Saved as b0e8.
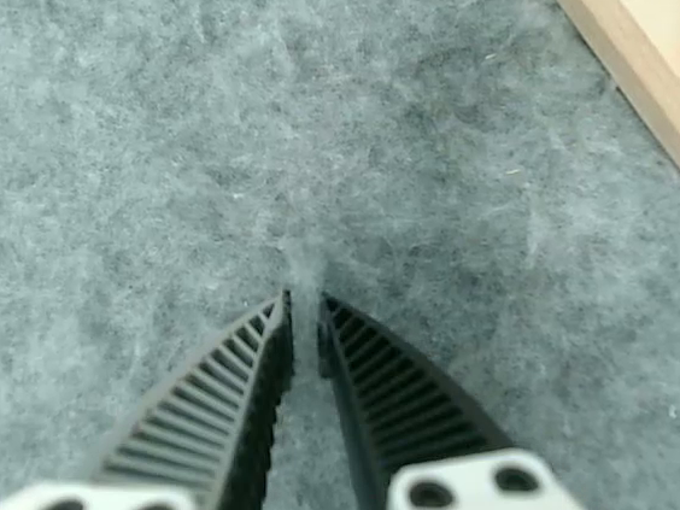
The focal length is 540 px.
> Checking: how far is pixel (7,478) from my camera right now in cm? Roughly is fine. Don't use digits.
Fifteen centimetres
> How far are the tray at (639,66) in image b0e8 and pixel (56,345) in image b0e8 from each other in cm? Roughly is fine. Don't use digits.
Eighteen centimetres
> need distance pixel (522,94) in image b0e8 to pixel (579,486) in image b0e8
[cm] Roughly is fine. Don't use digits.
Eleven centimetres
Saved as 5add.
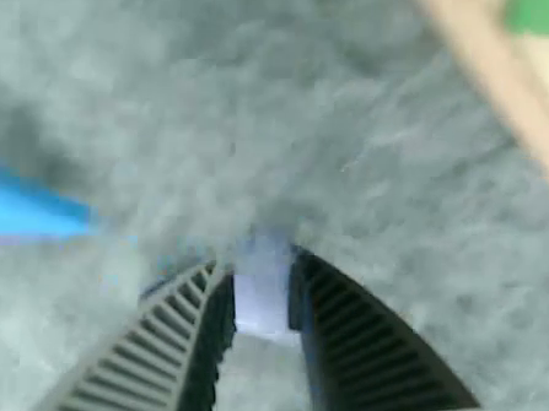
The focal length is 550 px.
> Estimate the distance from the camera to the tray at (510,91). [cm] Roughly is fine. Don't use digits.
Fifteen centimetres
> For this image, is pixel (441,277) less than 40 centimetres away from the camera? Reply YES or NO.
YES
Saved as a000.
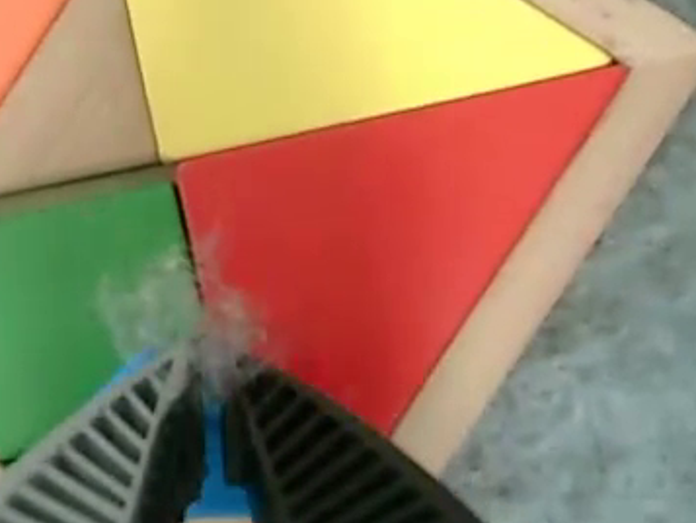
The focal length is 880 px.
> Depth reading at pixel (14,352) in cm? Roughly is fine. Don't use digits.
Thirteen centimetres
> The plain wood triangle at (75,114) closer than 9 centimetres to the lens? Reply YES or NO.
NO
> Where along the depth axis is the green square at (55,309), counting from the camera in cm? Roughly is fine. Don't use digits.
Thirteen centimetres
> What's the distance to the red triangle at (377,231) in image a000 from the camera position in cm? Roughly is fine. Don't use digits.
Thirteen centimetres
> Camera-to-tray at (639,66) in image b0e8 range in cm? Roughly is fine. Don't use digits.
Fifteen centimetres
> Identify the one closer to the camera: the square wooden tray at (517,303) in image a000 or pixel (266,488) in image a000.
Pixel (266,488) in image a000
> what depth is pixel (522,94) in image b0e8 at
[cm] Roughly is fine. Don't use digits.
Sixteen centimetres
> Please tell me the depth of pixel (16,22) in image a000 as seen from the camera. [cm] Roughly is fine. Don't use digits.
Thirteen centimetres
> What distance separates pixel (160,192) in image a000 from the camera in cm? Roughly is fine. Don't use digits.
Thirteen centimetres
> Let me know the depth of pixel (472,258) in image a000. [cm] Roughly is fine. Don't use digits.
Fourteen centimetres
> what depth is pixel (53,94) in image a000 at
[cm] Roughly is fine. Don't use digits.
Thirteen centimetres
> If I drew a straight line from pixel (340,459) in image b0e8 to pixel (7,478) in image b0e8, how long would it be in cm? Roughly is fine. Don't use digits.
Nine centimetres
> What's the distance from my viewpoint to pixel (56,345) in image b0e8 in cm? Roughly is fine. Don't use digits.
Sixteen centimetres
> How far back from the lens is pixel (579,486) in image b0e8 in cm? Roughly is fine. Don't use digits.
Fourteen centimetres
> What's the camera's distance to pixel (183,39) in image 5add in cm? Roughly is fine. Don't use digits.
Fifteen centimetres
